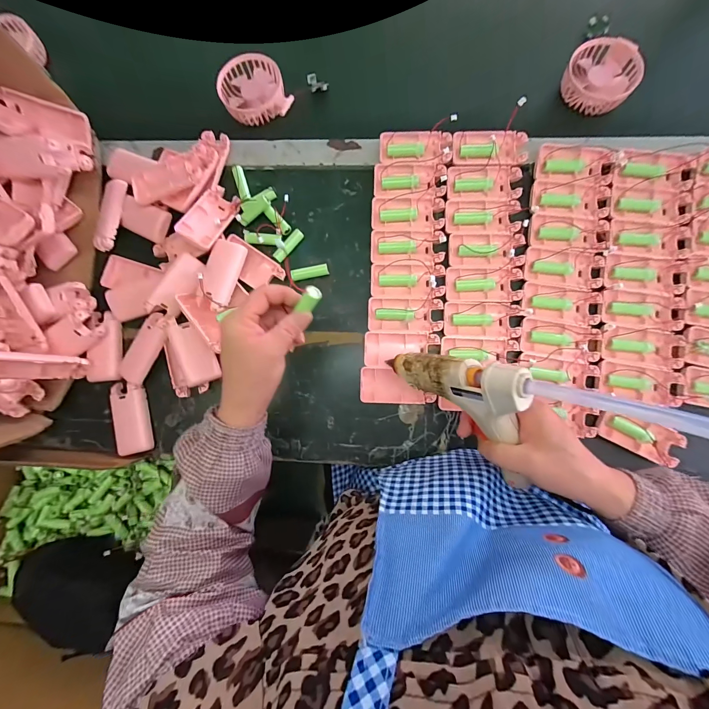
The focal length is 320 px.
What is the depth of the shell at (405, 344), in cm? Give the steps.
Endpoints: (363, 347), (439, 347)
Real span: about 9.8 cm
Span in pixels = 439 - 363 = 76 px
Depth = focal length * real span / span in pixels = 320 * 9.8 / 76 = 41.3 cm
